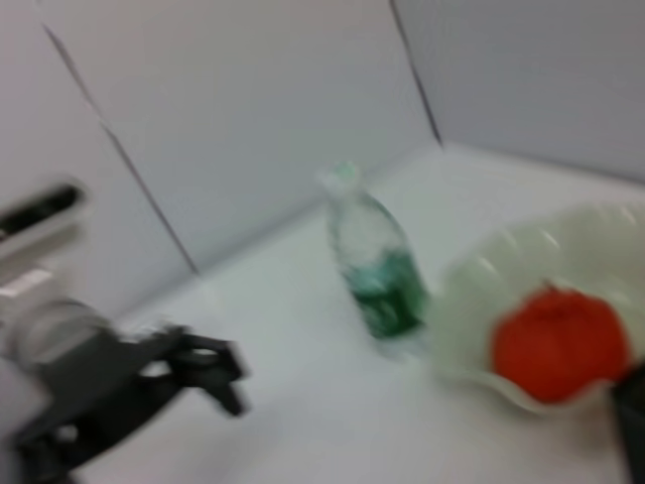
**Please work out how wide the bottle near (375, 259) is.**
2.4 inches.

